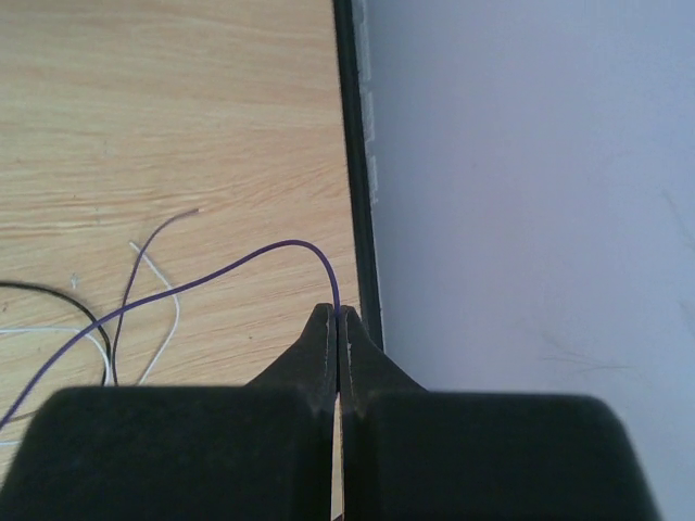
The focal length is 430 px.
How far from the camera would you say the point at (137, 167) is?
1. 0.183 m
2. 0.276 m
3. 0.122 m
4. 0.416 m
2
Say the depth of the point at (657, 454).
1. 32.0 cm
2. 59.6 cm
1
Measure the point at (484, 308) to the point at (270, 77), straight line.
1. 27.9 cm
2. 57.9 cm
1
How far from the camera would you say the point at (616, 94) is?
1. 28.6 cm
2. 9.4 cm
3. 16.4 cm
1
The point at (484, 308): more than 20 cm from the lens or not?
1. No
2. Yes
2
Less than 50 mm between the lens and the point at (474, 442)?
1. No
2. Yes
2
